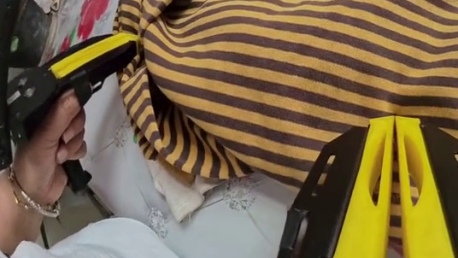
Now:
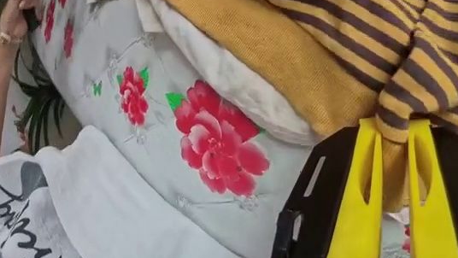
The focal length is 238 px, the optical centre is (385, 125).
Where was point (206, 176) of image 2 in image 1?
hidden
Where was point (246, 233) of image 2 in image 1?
out of view
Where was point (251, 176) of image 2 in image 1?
hidden
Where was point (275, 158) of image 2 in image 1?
out of view
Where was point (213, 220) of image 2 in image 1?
out of view
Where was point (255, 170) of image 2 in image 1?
out of view
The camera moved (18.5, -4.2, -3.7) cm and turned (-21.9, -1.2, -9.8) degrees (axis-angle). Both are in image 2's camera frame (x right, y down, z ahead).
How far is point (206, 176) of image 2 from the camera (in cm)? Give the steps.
Same point in image 1: hidden, so can't triangulate
Depth by eye: about 21.8 cm
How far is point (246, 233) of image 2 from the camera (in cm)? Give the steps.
Same point in image 1: out of view, so can't triangulate
Depth by eye: about 23.5 cm
